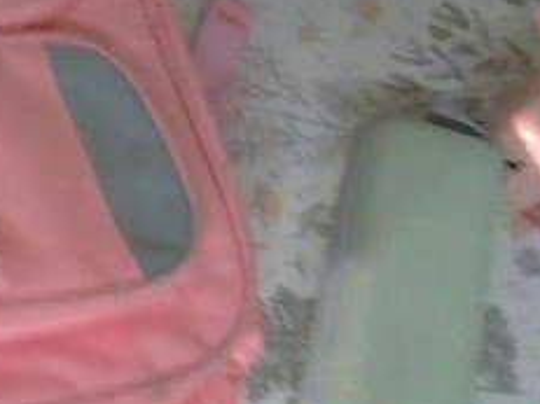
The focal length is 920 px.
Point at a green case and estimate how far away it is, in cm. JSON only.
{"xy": [389, 386], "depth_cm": 39.7}
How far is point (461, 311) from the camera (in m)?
0.41
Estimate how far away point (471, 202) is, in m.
0.43
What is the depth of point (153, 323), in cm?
29.8
